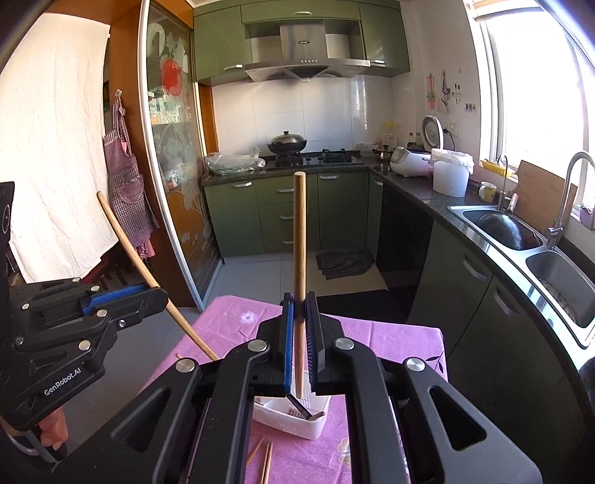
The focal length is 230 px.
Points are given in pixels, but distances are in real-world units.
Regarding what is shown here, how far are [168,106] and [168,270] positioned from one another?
1.08 meters

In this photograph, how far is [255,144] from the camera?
197.5 cm

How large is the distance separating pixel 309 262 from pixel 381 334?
152.7 centimetres

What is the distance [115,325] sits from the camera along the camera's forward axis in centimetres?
9.3

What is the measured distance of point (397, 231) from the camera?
1.25 metres

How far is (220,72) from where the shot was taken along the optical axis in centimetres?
132.5

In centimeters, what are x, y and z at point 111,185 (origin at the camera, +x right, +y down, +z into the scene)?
(-102.2, -33.1, 93.7)

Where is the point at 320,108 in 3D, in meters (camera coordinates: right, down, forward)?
(0.229, -1.266, 1.842)

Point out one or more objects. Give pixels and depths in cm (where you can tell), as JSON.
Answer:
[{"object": "double sink", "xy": [525, 237]}, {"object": "wok", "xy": [288, 143], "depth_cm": 165.7}, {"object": "dark utensil", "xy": [299, 408]}]

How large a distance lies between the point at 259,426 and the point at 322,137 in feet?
7.08

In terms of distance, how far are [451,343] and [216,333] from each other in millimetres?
863

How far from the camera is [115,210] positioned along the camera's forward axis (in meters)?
0.98

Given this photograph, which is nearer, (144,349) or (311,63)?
(144,349)

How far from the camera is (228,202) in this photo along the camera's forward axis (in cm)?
171.2

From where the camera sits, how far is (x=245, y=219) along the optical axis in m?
1.79

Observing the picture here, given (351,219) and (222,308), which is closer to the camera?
(222,308)

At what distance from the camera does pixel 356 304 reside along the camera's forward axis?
4.852 ft

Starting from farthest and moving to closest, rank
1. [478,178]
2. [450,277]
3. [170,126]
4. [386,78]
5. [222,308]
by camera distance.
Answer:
[386,78], [170,126], [478,178], [450,277], [222,308]
